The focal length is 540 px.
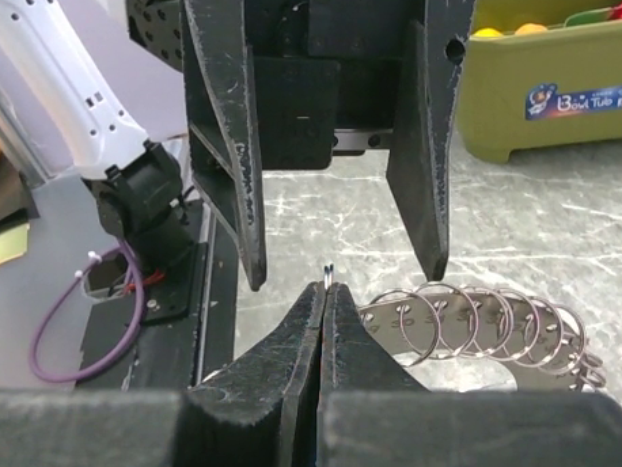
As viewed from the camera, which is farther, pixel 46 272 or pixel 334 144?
pixel 46 272

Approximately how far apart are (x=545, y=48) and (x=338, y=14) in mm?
401

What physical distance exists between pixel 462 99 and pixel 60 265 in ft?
1.740

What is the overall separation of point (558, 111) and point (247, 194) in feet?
1.671

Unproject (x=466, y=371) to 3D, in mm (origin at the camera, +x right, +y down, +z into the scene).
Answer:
(131, 116, 443)

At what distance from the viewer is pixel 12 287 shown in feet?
2.212

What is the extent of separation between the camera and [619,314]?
447mm

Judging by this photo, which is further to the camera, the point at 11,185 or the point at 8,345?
the point at 11,185

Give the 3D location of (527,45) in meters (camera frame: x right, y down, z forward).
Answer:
(0.216, -0.188, 0.515)

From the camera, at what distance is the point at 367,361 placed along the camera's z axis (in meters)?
0.089

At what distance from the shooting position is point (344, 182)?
26.98 inches

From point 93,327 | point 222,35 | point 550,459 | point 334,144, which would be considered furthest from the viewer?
point 93,327

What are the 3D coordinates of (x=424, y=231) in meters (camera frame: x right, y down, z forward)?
(0.040, -0.001, 0.188)

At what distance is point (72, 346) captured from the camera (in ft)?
1.871

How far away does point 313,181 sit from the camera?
70.5 cm

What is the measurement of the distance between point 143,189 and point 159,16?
0.265 m

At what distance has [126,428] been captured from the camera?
0.110 feet

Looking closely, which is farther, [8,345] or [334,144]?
[8,345]

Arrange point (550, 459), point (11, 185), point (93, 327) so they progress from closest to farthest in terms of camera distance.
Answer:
1. point (550, 459)
2. point (93, 327)
3. point (11, 185)

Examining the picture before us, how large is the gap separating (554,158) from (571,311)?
252 mm

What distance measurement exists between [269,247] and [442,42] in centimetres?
45.5

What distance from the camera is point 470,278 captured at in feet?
1.694

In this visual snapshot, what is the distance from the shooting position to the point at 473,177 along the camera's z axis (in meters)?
0.632
